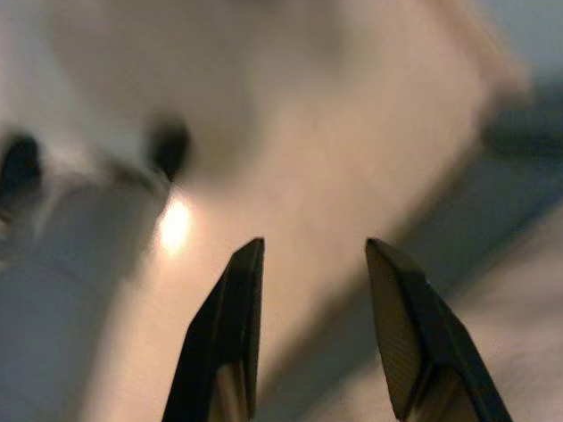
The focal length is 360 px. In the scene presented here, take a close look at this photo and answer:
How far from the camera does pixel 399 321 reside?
0.082m

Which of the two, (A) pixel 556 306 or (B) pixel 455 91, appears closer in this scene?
(A) pixel 556 306

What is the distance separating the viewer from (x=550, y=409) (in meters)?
0.284

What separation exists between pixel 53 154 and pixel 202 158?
0.212 m

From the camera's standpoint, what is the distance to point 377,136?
0.699 meters

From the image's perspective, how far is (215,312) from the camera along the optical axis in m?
0.078

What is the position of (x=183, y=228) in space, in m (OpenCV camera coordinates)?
(-0.161, 0.029, 0.590)

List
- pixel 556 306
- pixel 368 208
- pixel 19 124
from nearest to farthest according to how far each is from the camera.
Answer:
pixel 556 306
pixel 19 124
pixel 368 208

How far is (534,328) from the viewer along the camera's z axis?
323mm

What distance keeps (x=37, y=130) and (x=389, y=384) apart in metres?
0.592

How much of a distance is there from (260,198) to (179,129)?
17.3 centimetres

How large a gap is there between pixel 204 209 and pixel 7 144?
290 mm

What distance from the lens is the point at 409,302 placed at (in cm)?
7.9

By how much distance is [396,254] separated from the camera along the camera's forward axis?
3.78 inches

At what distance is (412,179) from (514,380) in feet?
1.594

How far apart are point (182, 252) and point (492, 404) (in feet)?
1.872

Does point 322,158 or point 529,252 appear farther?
point 322,158

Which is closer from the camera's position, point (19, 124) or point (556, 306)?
point (556, 306)

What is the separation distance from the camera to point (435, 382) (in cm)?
6.9

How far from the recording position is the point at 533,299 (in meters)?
0.338

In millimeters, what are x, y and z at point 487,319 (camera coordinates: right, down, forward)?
(204, 108, 355)

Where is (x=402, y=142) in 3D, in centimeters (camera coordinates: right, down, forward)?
(24.4, -13.8, 72.0)

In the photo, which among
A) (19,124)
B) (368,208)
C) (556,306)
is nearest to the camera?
(556,306)
